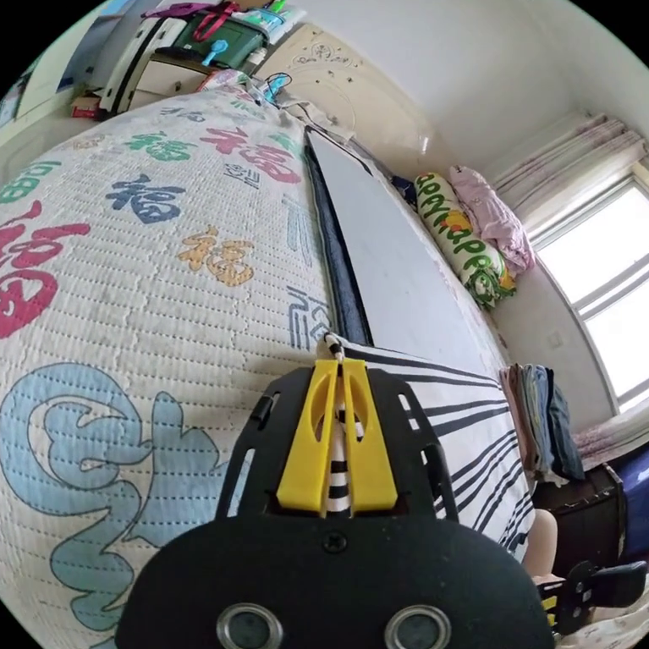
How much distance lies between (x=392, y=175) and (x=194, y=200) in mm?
2054

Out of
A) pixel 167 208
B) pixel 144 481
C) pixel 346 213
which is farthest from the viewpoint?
pixel 346 213

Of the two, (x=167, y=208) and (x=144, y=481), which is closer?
(x=144, y=481)

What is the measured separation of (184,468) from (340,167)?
903 millimetres

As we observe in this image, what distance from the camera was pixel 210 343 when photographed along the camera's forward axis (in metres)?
0.16

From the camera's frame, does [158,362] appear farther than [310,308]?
No

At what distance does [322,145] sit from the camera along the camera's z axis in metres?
0.86

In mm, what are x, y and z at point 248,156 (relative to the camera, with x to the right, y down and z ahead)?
(-149, -328, 393)

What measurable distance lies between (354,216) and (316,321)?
0.34 meters

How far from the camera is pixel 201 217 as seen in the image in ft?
0.73

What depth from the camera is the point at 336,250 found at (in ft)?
1.14

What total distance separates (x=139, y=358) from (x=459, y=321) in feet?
2.32

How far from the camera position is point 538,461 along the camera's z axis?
0.50m

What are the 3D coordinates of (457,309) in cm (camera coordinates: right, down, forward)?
(40.8, -5.6, 66.9)

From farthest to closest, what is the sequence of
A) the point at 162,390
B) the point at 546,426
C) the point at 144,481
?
1. the point at 546,426
2. the point at 162,390
3. the point at 144,481

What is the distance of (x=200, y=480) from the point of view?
0.11 meters

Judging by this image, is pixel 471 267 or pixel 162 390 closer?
pixel 162 390

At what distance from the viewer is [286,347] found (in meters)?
0.20

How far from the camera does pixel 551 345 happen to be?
118.0cm

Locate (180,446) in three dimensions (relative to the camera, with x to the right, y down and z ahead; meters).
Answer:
(-0.088, 0.069, 0.115)

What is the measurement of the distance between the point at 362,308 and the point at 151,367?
0.793 ft

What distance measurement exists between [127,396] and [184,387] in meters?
0.04

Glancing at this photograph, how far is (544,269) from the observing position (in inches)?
51.22
